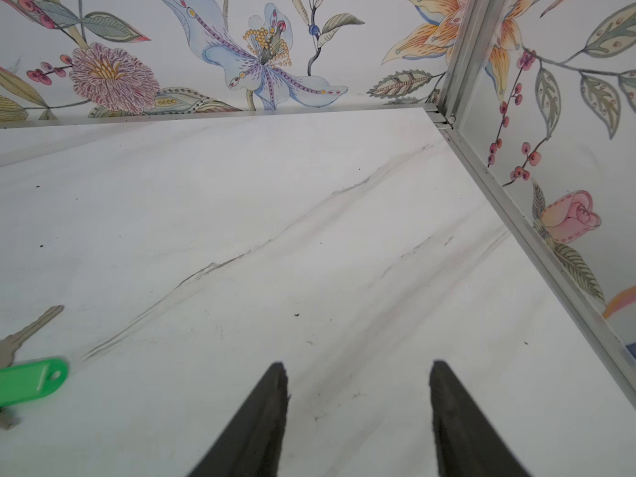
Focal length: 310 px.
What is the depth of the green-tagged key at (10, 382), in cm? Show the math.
Physical size ~ 2.2 cm
Endpoints: (6, 368), (16, 404)
Size in the image = sqrt((16 - 6)**2 + (404 - 368)**2) = 37 px
Distance from the camera = focal length * physical size / size in the image = 310 * 2.2 / 37 = 18.4 cm
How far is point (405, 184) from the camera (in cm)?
35.1
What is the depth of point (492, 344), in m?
0.239
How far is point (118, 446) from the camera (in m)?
0.178
